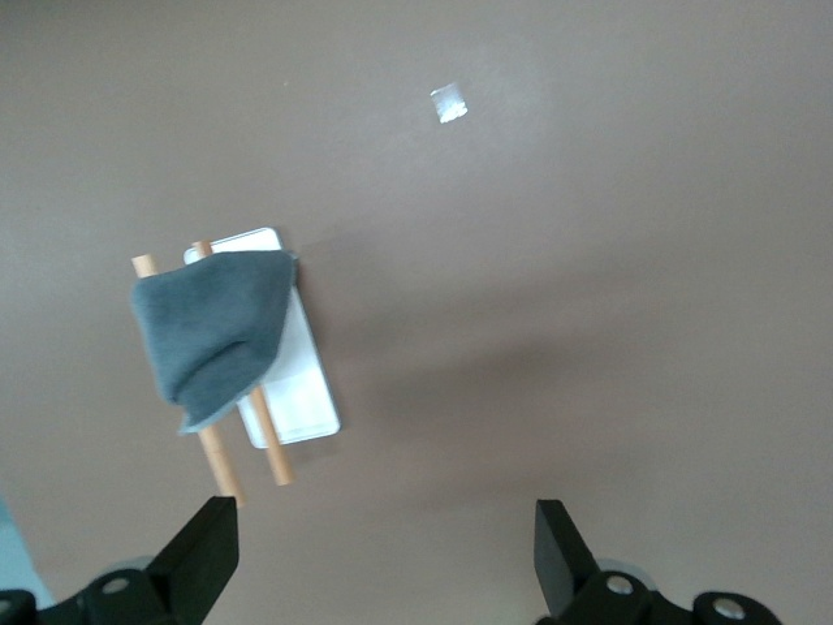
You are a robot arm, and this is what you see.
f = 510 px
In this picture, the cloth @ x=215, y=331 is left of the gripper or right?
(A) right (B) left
B
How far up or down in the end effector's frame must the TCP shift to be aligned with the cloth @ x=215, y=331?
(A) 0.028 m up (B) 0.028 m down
A
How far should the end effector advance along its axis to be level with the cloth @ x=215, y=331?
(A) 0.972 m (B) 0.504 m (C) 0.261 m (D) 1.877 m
C
